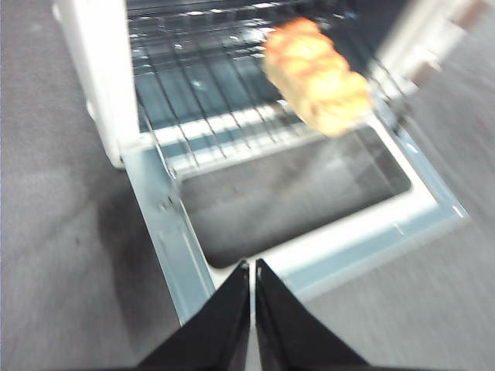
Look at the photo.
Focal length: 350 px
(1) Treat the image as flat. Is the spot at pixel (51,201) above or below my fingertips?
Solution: Above.
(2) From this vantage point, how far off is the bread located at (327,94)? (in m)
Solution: 0.281
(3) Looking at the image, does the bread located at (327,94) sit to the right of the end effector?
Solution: Yes.
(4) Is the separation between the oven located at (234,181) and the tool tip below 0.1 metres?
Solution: No.
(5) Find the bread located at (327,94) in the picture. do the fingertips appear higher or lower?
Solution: Lower.
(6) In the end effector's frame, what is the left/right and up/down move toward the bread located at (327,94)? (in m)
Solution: right by 0.059; up by 0.042
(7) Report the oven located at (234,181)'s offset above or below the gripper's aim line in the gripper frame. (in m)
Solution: down by 0.049
